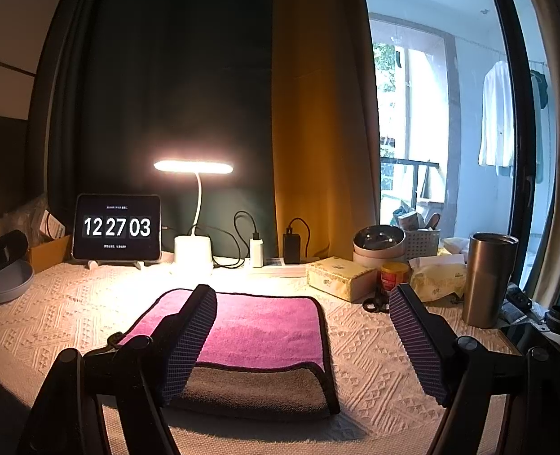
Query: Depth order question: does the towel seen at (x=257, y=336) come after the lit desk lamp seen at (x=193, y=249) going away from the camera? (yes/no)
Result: no
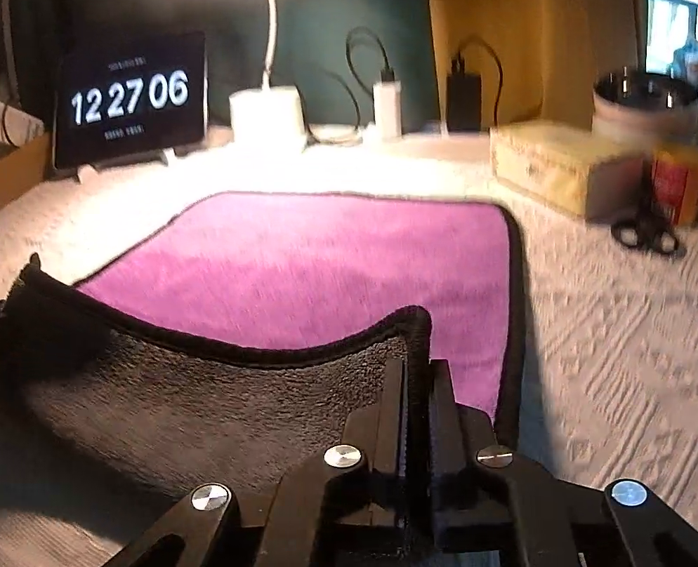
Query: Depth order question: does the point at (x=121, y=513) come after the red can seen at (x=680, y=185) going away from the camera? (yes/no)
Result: no
